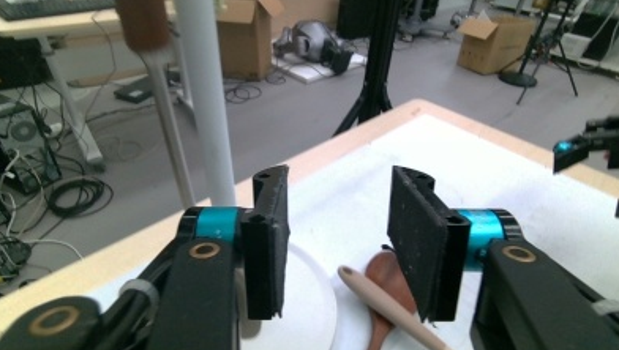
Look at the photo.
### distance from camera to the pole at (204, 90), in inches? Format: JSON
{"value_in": 7.6}

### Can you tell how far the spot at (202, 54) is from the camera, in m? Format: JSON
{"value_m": 0.180}

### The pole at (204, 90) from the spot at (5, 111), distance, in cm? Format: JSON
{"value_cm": 149.8}

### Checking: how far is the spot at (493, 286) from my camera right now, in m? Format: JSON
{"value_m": 0.065}

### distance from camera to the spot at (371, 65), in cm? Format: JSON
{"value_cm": 154.4}

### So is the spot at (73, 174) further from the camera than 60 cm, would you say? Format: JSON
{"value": true}

